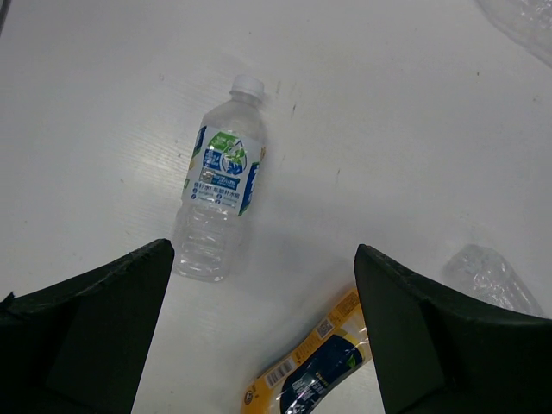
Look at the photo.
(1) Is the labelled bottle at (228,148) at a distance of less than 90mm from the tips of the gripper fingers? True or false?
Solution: False
